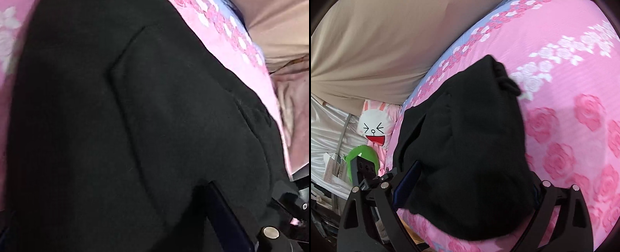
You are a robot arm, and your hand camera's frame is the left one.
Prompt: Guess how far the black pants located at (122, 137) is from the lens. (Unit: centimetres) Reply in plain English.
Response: About 10.6 cm.

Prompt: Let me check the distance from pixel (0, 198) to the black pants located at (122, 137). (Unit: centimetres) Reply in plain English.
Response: Approximately 7.1 cm.

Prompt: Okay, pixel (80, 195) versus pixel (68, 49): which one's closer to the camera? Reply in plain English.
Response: Pixel (80, 195) is closer to the camera.

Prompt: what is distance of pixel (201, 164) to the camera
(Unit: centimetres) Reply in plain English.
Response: Depth: 12.9 cm.

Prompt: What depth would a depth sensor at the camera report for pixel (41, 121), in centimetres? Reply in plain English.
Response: Looks like 9.2 cm.

